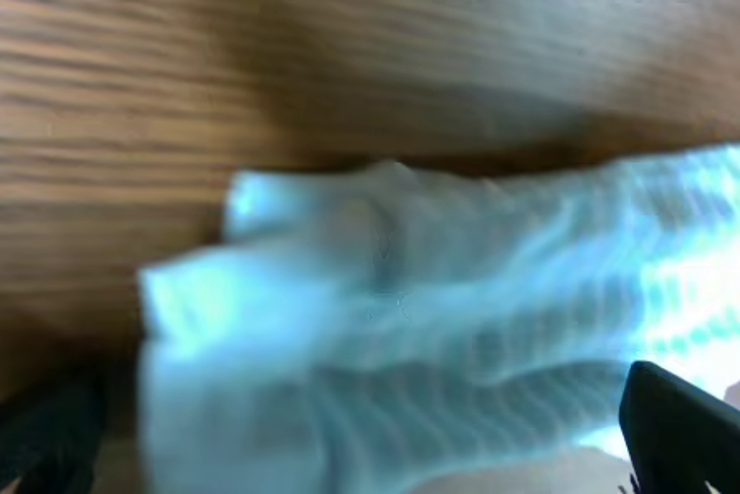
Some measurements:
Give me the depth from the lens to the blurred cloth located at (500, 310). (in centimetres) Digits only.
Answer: 12.9
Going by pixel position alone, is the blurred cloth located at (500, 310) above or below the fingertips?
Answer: above
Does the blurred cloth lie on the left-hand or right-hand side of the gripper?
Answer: right
